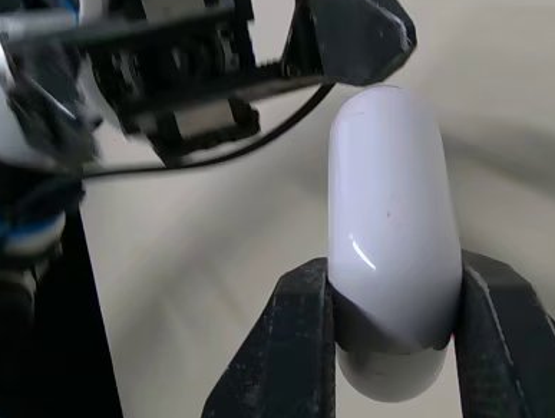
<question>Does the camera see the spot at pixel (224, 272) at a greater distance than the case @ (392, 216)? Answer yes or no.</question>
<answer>Yes.</answer>
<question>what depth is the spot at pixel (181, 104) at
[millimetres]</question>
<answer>182 mm.</answer>
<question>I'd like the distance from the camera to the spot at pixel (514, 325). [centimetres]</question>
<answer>6.6 cm.</answer>
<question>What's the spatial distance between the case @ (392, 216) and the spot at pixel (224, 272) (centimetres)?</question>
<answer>27.5 cm.</answer>
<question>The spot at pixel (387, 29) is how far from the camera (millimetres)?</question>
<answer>125 mm.</answer>
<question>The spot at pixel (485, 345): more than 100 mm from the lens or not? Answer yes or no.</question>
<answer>No.</answer>
